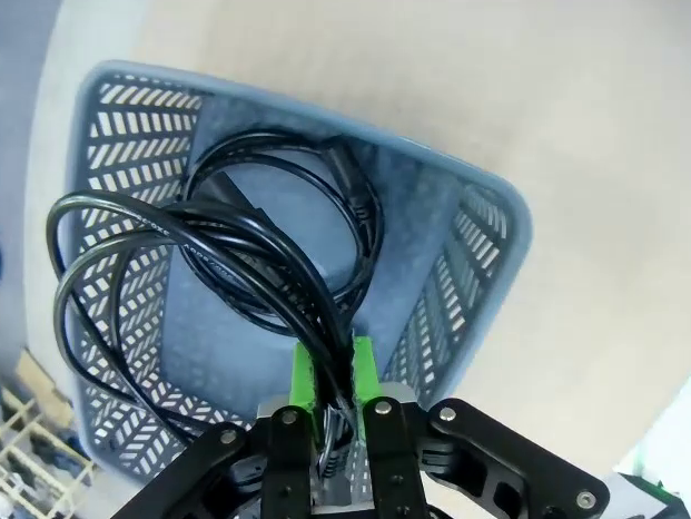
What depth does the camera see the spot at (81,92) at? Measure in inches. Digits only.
6.2
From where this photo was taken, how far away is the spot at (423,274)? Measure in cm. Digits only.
29.1
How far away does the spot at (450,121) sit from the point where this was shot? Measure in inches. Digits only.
10.1
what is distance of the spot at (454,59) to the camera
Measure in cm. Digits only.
24.1
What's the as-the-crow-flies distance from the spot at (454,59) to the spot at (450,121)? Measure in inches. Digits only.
1.7
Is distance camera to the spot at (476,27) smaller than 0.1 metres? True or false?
False.
